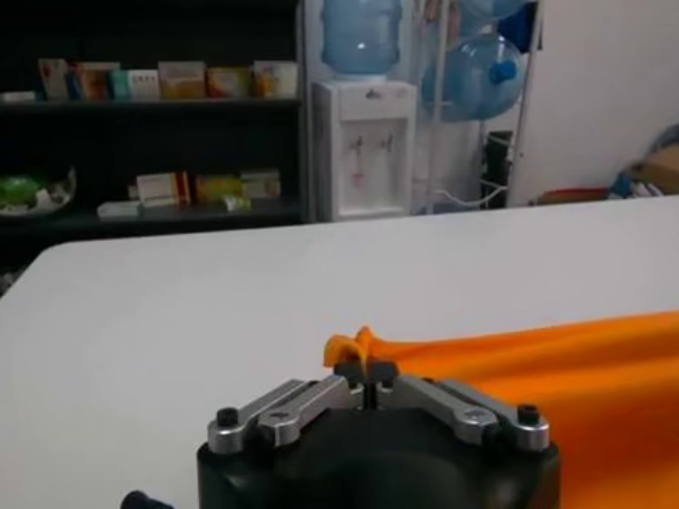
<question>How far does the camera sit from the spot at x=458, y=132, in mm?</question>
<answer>1988 millimetres</answer>
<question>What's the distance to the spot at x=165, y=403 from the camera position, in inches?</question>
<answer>12.2 inches</answer>
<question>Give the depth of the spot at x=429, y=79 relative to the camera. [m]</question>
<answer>1.669 metres</answer>
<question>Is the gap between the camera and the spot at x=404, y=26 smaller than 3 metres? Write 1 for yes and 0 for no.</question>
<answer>1</answer>
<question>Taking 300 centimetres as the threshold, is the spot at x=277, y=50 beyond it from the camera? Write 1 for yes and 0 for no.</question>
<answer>0</answer>
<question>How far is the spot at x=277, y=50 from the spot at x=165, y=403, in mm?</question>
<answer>1593 millimetres</answer>
